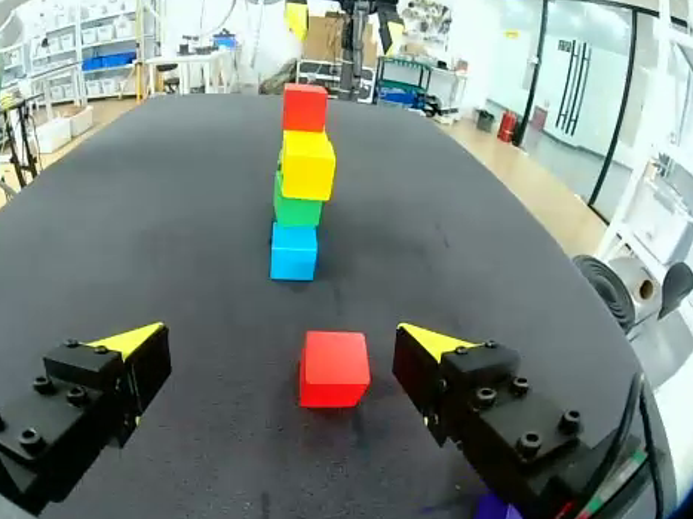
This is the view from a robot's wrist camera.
Tell me which of the point at [364, 407] and the point at [257, 126] is more distant from the lens.
point at [257, 126]

Depth estimate for the point at [103, 285], please. In cm, please. Digits only.
17.2

What's the camera depth reading for the point at [494, 55]? In cm, please. Digits only.
390.5

How far from the camera would you say the point at [383, 156] is? In cm, please. Digits only.
43.7

If I'm looking through this camera, how far away is the point at [508, 156]? In cm, please. Digits only.
334.0

